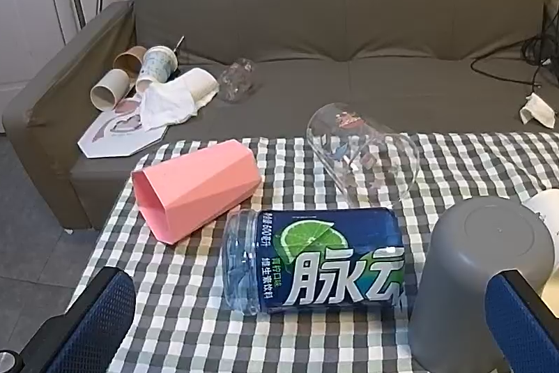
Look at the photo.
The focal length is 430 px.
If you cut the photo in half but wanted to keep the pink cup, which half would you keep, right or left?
left
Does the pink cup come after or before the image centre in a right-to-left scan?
after
